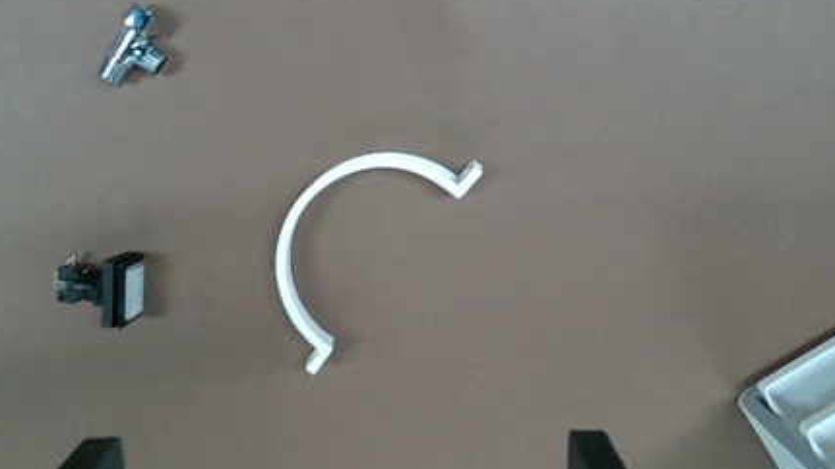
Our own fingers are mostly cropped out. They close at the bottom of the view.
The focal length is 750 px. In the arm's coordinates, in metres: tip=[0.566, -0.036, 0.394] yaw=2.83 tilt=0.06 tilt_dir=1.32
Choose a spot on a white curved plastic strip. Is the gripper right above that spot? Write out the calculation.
White curved plastic strip: at (454, 185)
Going straight down, the gripper lands at: (381, 169)
Gap right in the image ≈ 0.052 m
Gap up in the image ≈ -0.009 m
Image right, in the arm's axes = (cos(yaw), sin(yaw)) = (cos(2.83), sin(2.83)) = (-0.952, 0.307)
Image up, in the arm's axes = (-sin(yaw), cos(yaw)) = (-0.307, -0.952)
Move = gap right × image right + gap up × image up = 0.052 × (-0.952, 0.307) + (-0.009) × (-0.307, -0.952) = (-0.047, 0.025) m
Target = tip + move = (0.566, -0.036) + (-0.047, 0.025) = (0.519, -0.011) m
Distance to move = √((-0.047)² + 0.025²) = 0.053 m
Lined up (within 0.02 m)? 0.053 ≥ 0.02, so no
